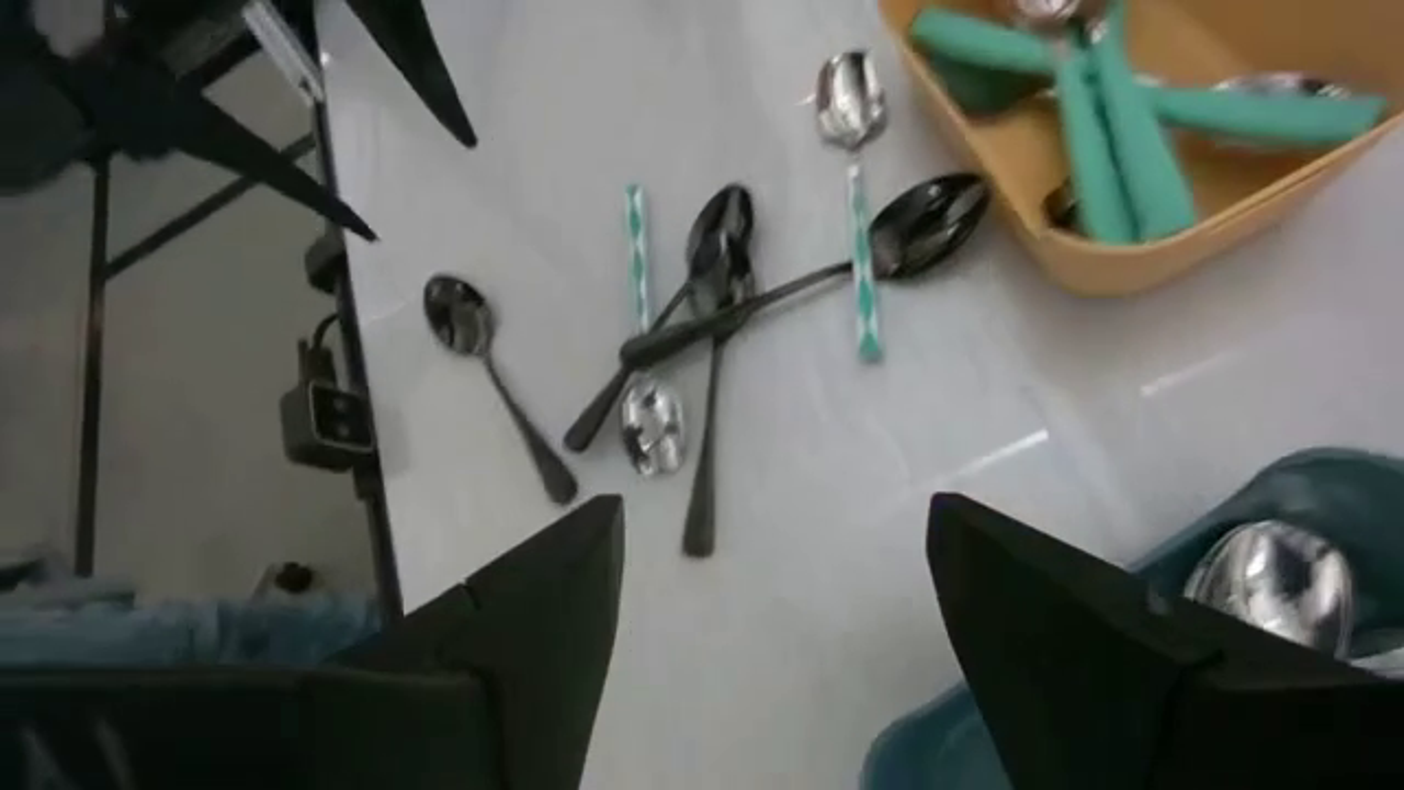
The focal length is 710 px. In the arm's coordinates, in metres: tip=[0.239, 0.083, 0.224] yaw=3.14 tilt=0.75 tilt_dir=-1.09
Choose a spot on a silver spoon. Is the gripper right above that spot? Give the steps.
Silver spoon: pixel (1260, 576)
Spot straight below the gripper: (934, 576)
Gap right in the picture ≈ 0.111 m
Gap up in the picture ≈ -0.004 m
Picture right, in the arm's axes = (cos(yaw), sin(yaw)) = (cos(3.14), sin(3.14)) = (-1.000, 0.002)
Picture up, in the arm's axes = (-sin(yaw), cos(yaw)) = (-0.002, -1.000)
Move = gap right · picture right + gap up · picture up = 0.111 · (-1.000, 0.002) + (-0.004) · (-0.002, -1.000) = (-0.111, 0.004) m
Target = tip + move = (0.239, 0.083) + (-0.111, 0.004) = (0.128, 0.087) m
Distance to move = √((-0.111)² + 0.004²) = 0.111 m
Lined up (within 0.02 m)? 0.111 ≥ 0.02, so no
